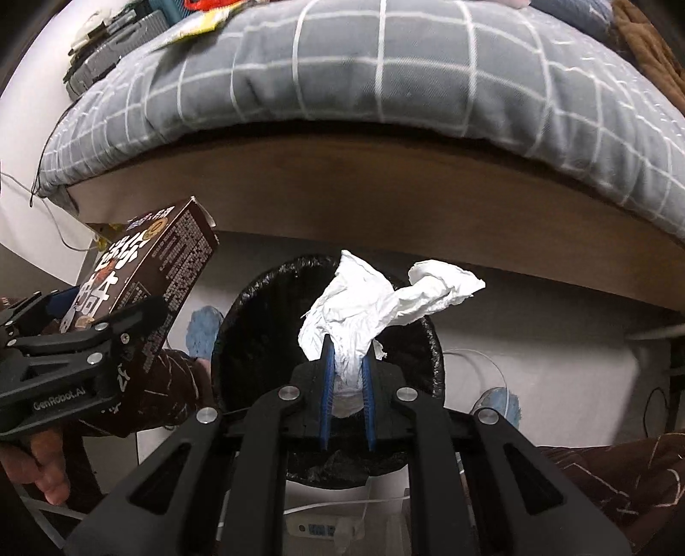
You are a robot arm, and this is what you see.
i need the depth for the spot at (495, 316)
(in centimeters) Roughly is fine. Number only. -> 51
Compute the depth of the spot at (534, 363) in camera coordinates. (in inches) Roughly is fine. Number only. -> 18
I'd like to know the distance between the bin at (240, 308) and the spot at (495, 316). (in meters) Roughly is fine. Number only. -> 0.51
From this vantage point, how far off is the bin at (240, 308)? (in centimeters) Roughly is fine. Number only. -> 32
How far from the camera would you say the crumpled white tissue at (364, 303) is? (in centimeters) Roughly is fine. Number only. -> 14
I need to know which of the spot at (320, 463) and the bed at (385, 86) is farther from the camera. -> spot at (320, 463)
